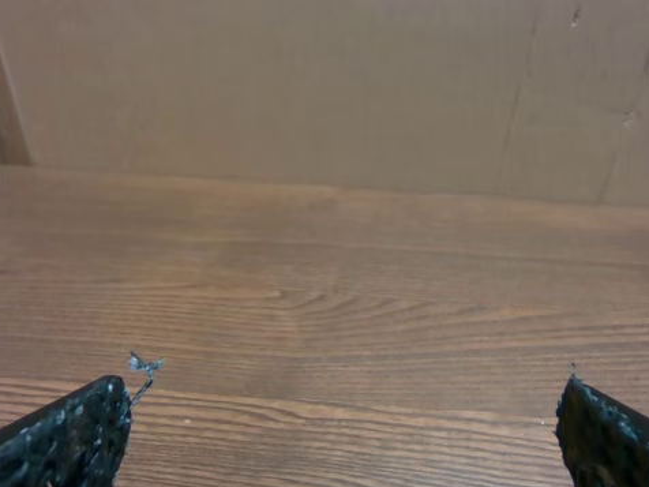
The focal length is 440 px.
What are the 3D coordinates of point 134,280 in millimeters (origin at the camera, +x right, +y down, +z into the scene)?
(-176, 34, 421)

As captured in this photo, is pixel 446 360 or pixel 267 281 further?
pixel 267 281

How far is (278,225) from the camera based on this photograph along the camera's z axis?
0.520 m

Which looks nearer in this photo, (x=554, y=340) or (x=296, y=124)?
(x=554, y=340)

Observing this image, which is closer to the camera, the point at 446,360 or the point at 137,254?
the point at 446,360

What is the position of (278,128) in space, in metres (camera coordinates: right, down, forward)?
(-0.060, -0.154, 0.600)

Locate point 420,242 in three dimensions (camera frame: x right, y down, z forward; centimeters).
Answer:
(10.7, -0.1, 48.9)

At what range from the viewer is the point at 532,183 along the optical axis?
59.2 cm

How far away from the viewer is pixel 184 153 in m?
0.635

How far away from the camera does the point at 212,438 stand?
0.904ft

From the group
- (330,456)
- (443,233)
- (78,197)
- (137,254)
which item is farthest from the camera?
(78,197)

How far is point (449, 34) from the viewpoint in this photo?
1.703 ft

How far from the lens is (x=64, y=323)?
36.7cm

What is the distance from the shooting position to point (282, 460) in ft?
0.864

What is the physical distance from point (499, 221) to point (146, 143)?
48.8 centimetres

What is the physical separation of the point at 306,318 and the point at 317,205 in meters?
0.221

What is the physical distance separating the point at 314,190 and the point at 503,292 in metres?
0.296

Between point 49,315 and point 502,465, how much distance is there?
0.360 metres

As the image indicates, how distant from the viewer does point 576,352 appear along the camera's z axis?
0.340 meters

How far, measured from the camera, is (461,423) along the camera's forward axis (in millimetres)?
284

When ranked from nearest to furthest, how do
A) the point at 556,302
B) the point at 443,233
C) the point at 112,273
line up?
the point at 556,302, the point at 112,273, the point at 443,233

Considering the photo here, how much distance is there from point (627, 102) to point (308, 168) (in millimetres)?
417
